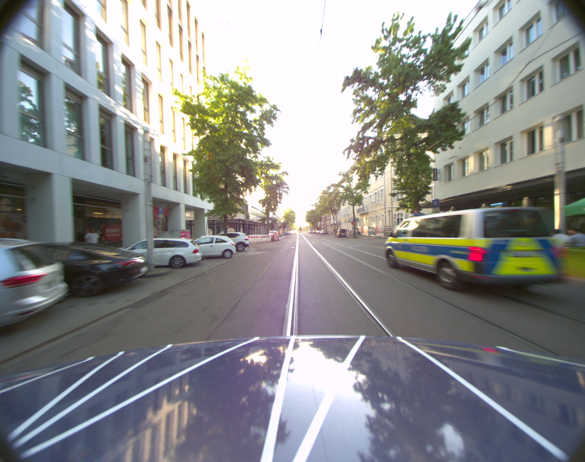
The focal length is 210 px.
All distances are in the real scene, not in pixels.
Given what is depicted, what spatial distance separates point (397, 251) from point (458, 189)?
49.6ft

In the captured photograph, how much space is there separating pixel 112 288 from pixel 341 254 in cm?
1178

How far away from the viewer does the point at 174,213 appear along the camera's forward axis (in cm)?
1539

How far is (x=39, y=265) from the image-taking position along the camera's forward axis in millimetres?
4049

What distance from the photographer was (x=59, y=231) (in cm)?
762

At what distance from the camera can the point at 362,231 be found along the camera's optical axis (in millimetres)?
42231

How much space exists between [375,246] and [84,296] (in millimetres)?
19120

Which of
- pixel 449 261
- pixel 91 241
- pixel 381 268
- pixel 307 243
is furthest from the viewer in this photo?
pixel 307 243

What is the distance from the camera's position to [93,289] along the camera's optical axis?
5.41m

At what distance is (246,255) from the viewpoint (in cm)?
1529

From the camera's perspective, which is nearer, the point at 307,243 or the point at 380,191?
the point at 307,243

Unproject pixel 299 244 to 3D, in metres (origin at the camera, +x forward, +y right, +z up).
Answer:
(24.33, 0.74, -1.33)

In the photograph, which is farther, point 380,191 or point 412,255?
point 380,191

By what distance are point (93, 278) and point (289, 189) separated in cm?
2908

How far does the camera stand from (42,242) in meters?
7.42

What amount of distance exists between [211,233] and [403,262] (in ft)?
103

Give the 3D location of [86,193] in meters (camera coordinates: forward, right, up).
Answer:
(10.90, -11.01, 2.09)

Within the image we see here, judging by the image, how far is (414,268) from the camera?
6.24 metres

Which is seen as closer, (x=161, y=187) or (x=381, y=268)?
(x=381, y=268)

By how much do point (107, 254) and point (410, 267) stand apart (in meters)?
9.41

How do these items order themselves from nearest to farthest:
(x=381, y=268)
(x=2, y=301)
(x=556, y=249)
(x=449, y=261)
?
(x=2, y=301)
(x=556, y=249)
(x=449, y=261)
(x=381, y=268)

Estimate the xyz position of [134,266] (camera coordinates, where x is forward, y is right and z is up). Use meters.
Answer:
(6.20, -4.81, -0.99)

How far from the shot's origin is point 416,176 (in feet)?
46.4
